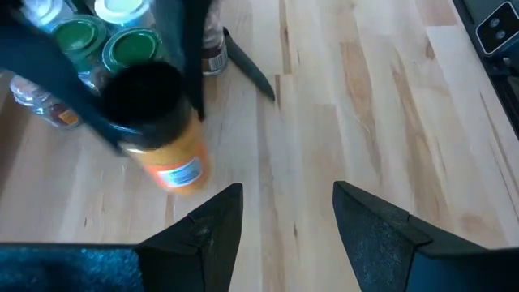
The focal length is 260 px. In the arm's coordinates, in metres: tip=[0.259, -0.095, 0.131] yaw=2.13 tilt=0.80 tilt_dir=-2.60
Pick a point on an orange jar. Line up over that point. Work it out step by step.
Orange jar: at (150, 113)
Spot straight below the gripper: (271, 236)
Error right in the image: about -0.064 m
Error up in the image: about 0.040 m
Image right, in the arm's axes = (cos(yaw), sin(yaw)) = (cos(2.13), sin(2.13)) = (-0.531, 0.848)
Image up, in the arm's axes = (-sin(yaw), cos(yaw)) = (-0.848, -0.531)
Move = error right * image right + error up * image up = -0.064 * (-0.531, 0.848) + 0.040 * (-0.848, -0.531) = (0.000, -0.076) m
Target = tip + move = (0.259, -0.095) + (0.000, -0.076) = (0.259, -0.171) m
Distance to move = sqrt(0.000^2 + (-0.076)^2) = 0.076 m
Lined up to begin with (within 0.02 m)? 0.076 >= 0.02, so no
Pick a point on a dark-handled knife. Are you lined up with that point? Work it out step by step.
Dark-handled knife: at (238, 56)
Spot straight below the gripper: (271, 236)
Error right in the image: about -0.035 m
Error up in the image: about 0.199 m
Image right, in the arm's axes = (cos(yaw), sin(yaw)) = (cos(2.13), sin(2.13)) = (-0.531, 0.848)
Image up, in the arm's axes = (-sin(yaw), cos(yaw)) = (-0.848, -0.531)
Move = error right * image right + error up * image up = -0.035 * (-0.531, 0.848) + 0.199 * (-0.848, -0.531) = (-0.150, -0.135) m
Target = tip + move = (0.259, -0.095) + (-0.150, -0.135) = (0.109, -0.230) m
Distance to move = sqrt((-0.150)^2 + (-0.135)^2) = 0.202 m
Lined up (within 0.02 m)? 0.202 >= 0.02, so no
